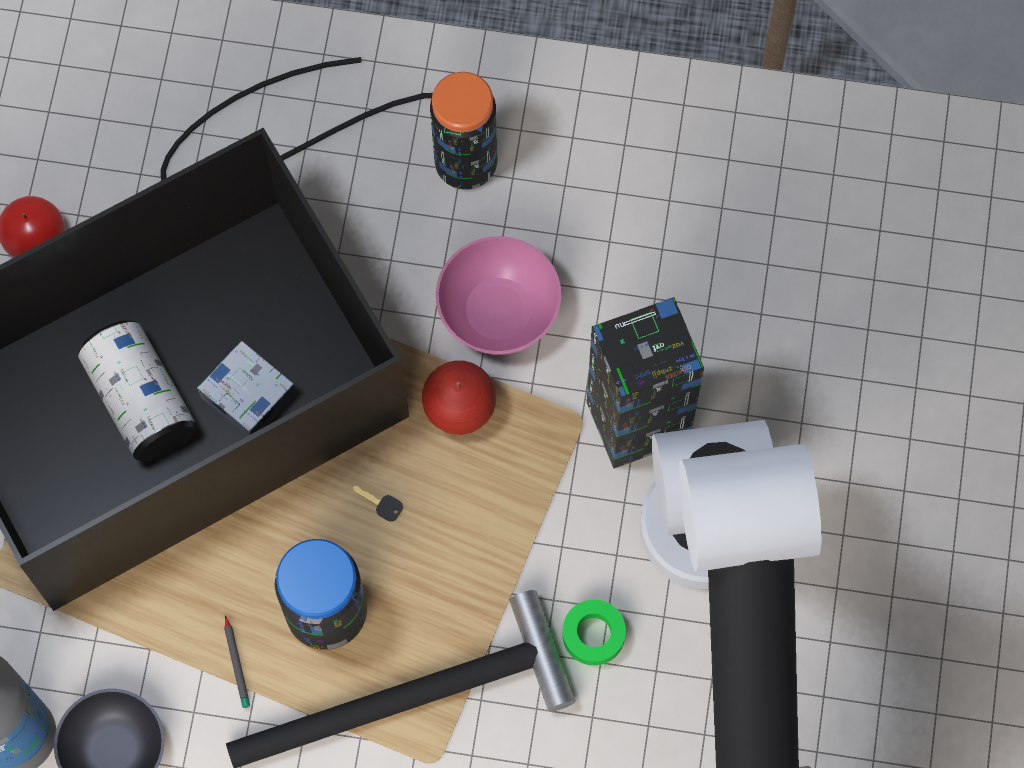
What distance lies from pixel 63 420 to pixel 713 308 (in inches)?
24.92

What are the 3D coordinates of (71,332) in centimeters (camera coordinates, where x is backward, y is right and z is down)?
(-251.0, -42.5, -5.0)

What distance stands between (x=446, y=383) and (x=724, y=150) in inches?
15.12

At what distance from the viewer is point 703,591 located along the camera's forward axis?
2432 millimetres

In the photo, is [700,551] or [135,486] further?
[135,486]

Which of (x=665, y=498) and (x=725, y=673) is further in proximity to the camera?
(x=665, y=498)

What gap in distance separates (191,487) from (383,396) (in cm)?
19.7

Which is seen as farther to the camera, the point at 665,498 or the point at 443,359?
the point at 443,359

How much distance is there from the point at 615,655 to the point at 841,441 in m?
0.30

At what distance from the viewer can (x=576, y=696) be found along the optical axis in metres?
2.40

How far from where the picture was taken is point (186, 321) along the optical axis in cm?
251.3

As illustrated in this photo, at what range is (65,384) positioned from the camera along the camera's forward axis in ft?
8.18

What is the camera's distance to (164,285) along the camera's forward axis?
2.52m

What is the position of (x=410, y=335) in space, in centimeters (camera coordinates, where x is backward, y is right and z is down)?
(-251.4, -9.8, -4.7)

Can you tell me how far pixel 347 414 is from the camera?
238.0 cm

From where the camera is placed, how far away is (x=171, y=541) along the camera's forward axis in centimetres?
243.1

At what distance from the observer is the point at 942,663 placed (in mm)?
2409
